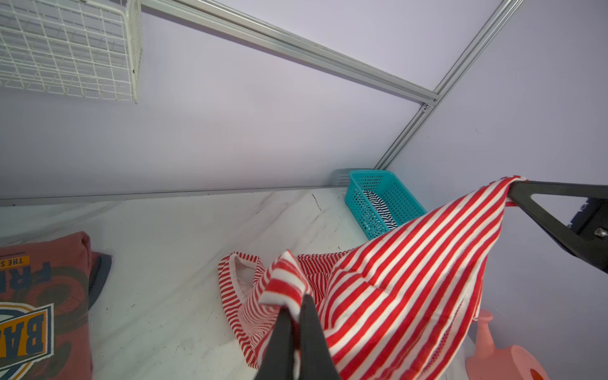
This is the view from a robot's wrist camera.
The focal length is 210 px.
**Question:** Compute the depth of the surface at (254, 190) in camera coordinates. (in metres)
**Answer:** about 0.660 metres

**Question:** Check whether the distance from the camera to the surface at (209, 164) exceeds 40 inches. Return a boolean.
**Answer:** false

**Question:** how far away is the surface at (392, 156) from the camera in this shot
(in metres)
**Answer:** about 0.851 metres

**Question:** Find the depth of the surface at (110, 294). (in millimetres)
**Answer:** about 367 millimetres

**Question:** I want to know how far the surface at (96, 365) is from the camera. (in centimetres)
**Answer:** about 31.0 centimetres

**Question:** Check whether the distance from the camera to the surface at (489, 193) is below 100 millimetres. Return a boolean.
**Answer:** false

